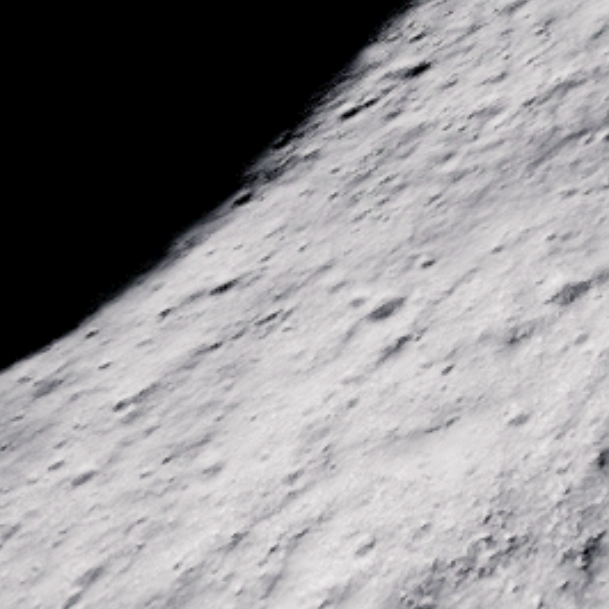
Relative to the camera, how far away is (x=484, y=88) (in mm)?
17833

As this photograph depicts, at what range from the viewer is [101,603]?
11.9 m

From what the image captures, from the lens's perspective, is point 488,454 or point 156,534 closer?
point 488,454

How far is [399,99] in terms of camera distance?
1883cm

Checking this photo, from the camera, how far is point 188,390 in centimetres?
1443

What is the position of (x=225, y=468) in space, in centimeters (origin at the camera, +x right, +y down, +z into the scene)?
(-121, 257, 1281)

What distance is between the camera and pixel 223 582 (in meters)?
11.3

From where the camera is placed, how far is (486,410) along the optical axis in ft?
37.5

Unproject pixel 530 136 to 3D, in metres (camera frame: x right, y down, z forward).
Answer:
(5.13, -3.83, 15.78)

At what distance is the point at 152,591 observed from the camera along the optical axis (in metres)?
11.7

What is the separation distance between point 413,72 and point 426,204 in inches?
229

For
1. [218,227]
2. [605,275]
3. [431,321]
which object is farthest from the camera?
[218,227]

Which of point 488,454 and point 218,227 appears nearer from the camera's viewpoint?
point 488,454

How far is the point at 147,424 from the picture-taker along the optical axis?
14163mm

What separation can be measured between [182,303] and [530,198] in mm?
7733

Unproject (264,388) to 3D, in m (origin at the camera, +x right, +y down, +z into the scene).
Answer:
(-0.65, 1.40, 13.77)

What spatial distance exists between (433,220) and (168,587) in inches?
322

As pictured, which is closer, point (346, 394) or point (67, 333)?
point (346, 394)

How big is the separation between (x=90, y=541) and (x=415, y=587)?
18.0 ft

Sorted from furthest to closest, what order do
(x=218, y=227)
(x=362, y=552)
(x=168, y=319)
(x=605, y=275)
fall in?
(x=218, y=227)
(x=168, y=319)
(x=605, y=275)
(x=362, y=552)

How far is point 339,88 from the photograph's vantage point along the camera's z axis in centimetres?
2023

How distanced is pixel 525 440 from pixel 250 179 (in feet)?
34.6

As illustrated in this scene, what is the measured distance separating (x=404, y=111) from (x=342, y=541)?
11357mm
